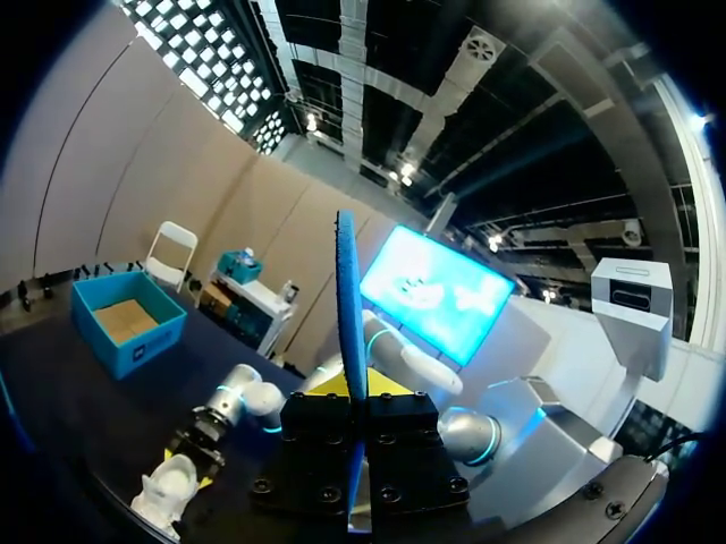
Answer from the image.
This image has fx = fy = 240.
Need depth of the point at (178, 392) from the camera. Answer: Roughly 20.2 inches.
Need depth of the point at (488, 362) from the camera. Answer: Roughly 83.8 inches.
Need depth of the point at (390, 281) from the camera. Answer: Roughly 72.5 inches.
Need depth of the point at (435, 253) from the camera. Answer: Roughly 66.0 inches.
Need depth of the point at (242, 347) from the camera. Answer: Roughly 39.1 inches.
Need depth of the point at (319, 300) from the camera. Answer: Roughly 91.5 inches.
